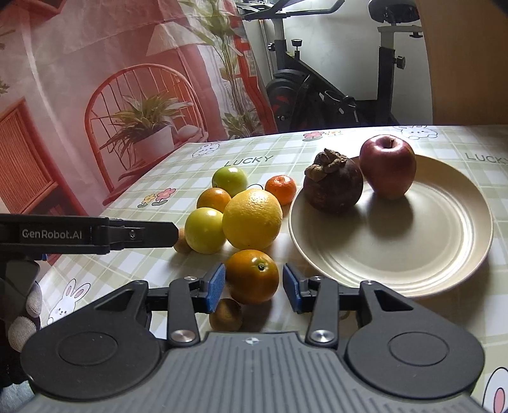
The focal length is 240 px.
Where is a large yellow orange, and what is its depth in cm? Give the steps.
Location: (252, 218)
Endpoints: (222, 217), (281, 220)
Apparent size = sqrt((281 - 222)**2 + (220 - 217)**2) = 59 px
Real size ~ 5.4 cm
Distance from the camera = focal length * real size / apparent size = 240 * 5.4 / 59 = 22.0 cm
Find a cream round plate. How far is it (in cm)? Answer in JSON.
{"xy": [444, 254], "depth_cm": 14.0}
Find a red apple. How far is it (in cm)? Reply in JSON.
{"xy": [389, 165], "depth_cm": 18.7}
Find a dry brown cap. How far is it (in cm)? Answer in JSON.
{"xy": [316, 171], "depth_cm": 20.2}
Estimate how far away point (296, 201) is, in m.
0.23
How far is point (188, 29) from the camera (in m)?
0.68
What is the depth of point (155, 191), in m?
0.44
